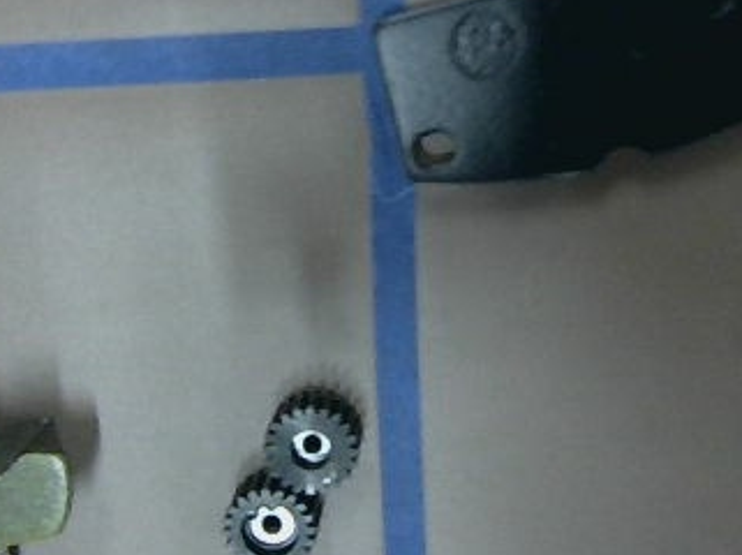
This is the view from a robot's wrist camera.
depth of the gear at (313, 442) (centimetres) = 24.3
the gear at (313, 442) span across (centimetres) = 2.1
